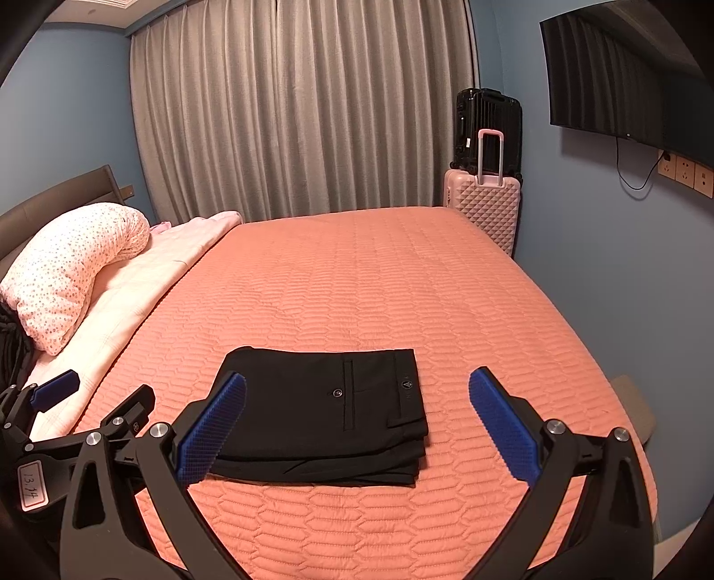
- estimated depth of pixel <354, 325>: 58.7cm
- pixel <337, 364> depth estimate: 45.4cm
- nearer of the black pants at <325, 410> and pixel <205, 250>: the black pants at <325, 410>
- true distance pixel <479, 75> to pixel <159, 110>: 219.2cm
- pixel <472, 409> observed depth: 37.7cm
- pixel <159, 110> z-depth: 130.9cm
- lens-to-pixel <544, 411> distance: 34.0cm
